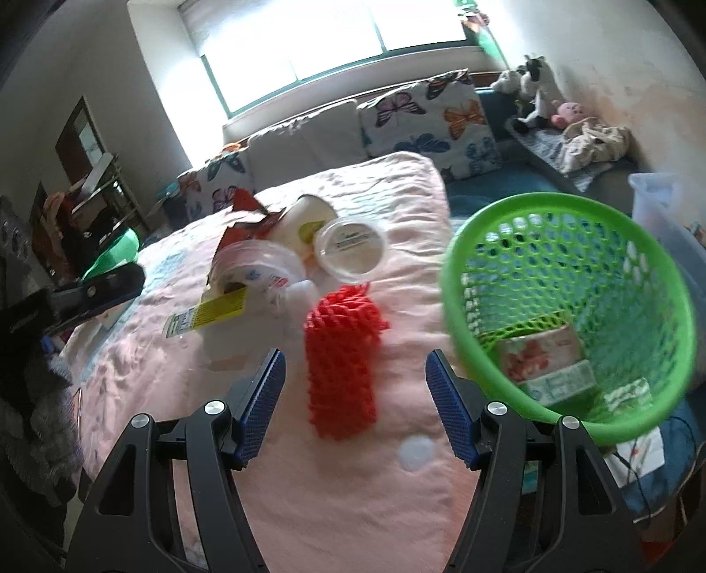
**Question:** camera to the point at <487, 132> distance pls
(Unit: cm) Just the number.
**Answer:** 95.3

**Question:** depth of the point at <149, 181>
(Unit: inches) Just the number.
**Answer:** 58.0

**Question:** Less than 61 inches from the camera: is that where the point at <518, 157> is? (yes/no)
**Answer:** Yes

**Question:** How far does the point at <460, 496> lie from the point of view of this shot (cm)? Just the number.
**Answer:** 10.5

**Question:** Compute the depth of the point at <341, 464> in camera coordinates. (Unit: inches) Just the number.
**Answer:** 5.6

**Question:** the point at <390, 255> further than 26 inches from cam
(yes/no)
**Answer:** No

